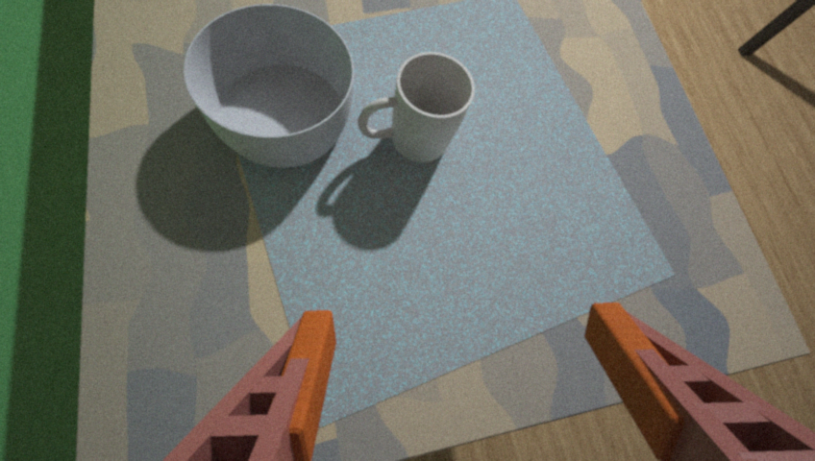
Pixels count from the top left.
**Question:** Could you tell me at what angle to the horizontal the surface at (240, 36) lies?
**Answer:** 86°

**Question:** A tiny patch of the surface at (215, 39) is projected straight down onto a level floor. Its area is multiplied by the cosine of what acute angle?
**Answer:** 88°

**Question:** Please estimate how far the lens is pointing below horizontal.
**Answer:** 69°

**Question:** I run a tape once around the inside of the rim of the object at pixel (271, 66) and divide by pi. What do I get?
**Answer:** 157 millimetres

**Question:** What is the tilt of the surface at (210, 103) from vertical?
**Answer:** 12°

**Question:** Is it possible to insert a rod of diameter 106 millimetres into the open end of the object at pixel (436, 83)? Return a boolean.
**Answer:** false

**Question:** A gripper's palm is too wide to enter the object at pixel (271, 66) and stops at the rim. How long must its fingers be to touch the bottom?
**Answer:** 77 millimetres

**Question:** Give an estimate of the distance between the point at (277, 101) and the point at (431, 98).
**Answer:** 180 millimetres

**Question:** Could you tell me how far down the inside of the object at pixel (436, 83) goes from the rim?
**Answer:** 93 millimetres

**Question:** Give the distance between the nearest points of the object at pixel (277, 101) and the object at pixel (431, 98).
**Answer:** 14 millimetres

